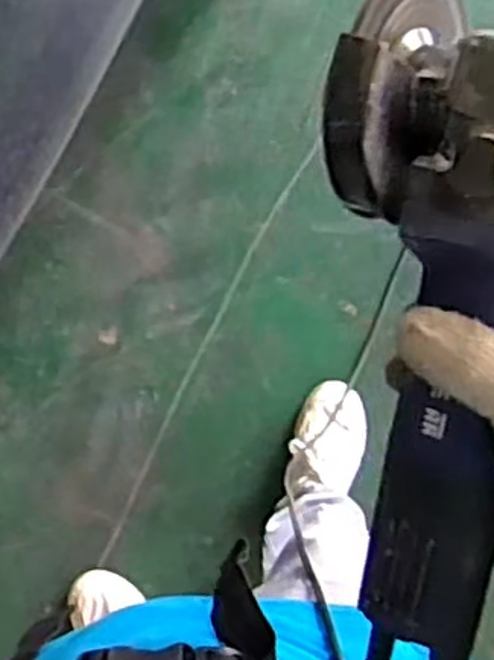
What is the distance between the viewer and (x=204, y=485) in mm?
1460

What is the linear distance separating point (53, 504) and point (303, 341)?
44.1 centimetres

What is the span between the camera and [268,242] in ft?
4.809

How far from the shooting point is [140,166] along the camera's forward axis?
145.2 cm

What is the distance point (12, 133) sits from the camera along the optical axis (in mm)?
690

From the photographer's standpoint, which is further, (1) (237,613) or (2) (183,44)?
(2) (183,44)

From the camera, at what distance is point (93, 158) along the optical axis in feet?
4.768

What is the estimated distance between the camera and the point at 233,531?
1.467 m

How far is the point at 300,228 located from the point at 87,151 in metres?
0.348

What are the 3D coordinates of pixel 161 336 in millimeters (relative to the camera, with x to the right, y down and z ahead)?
(-130, 11, 1449)

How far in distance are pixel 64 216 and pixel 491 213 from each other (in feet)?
3.890

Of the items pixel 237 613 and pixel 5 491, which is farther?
pixel 5 491

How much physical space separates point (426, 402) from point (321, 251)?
3.533ft

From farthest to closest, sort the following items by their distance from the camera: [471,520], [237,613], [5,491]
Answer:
1. [5,491]
2. [237,613]
3. [471,520]

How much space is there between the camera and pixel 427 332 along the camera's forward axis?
33.9 centimetres

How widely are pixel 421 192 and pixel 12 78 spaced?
38.6cm

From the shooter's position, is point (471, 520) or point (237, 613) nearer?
point (471, 520)

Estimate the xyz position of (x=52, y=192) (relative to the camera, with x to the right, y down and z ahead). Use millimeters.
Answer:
(-296, -211, 1452)

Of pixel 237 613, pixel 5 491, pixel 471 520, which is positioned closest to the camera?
pixel 471 520

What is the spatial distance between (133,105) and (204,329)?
0.360m

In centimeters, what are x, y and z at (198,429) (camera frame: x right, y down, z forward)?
(-7.4, 15.5, 144.1)

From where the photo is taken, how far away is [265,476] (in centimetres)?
143.1

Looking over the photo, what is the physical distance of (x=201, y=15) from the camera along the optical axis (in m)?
1.416
